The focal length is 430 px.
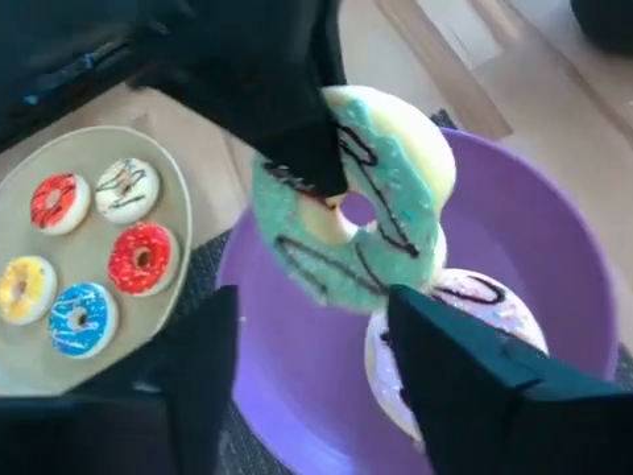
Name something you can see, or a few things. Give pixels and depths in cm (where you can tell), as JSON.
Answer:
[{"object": "green-iced donut", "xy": [356, 199]}, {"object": "white donut", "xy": [492, 306], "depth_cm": 20.2}]

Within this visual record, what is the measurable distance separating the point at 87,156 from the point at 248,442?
239 mm

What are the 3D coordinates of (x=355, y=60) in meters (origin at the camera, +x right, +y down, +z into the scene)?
(0.027, -0.126, 0.307)

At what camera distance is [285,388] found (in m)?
0.237

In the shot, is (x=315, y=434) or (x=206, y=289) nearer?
(x=315, y=434)

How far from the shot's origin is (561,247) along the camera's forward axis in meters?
0.221

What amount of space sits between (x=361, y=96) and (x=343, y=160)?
0.87 inches

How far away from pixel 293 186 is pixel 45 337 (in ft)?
0.784

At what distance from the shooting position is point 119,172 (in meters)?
0.298

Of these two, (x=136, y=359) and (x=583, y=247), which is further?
(x=583, y=247)

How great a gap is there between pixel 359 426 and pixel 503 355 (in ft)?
0.566

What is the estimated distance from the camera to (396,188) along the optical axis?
14.1 cm

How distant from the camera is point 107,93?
1.166ft

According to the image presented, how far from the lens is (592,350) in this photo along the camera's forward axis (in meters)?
0.200

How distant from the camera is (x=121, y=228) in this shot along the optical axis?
0.302 metres

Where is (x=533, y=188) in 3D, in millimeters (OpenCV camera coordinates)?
(111, -25, 230)

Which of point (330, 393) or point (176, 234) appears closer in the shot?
point (330, 393)

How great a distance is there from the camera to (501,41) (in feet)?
0.934
